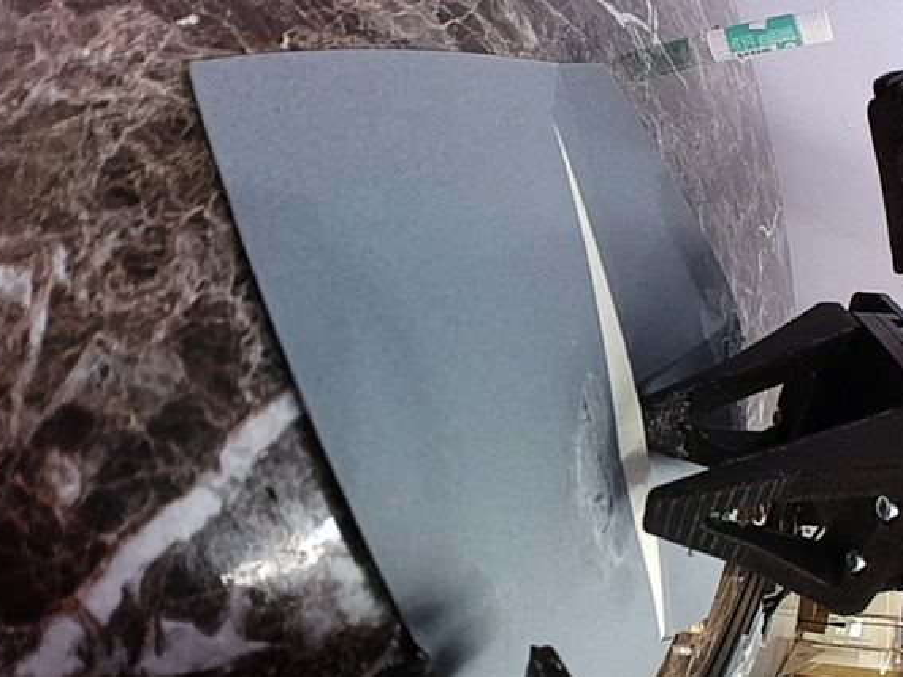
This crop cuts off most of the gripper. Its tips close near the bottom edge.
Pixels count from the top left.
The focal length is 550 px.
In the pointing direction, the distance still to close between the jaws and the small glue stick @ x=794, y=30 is 26.9cm.
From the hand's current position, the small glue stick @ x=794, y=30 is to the right.
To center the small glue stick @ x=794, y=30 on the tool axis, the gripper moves 20.8cm right and 19.2cm up.
